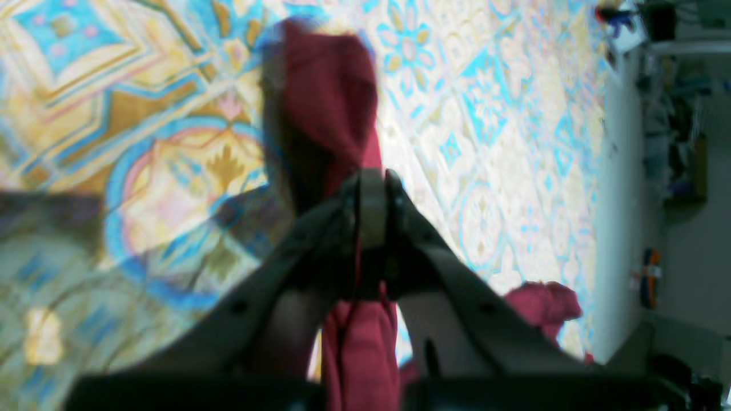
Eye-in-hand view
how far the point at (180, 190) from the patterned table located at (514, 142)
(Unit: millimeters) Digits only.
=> 332
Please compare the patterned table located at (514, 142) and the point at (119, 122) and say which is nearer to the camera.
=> point at (119, 122)
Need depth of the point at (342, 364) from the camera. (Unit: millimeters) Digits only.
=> 171
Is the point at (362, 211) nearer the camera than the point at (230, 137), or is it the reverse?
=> point at (362, 211)
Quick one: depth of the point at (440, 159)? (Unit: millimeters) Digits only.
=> 251
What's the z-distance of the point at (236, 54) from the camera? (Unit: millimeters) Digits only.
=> 140
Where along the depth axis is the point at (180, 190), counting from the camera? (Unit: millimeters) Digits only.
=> 127
